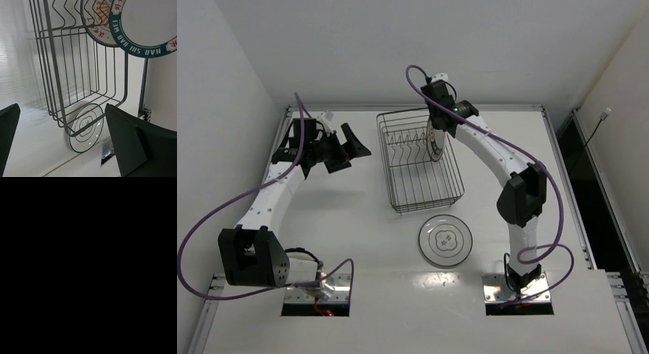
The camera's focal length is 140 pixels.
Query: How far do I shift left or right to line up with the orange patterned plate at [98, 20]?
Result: 8.9 centimeters to the right.
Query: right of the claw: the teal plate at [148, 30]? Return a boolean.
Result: True
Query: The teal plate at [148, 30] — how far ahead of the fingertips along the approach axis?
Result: 21.8 centimeters.
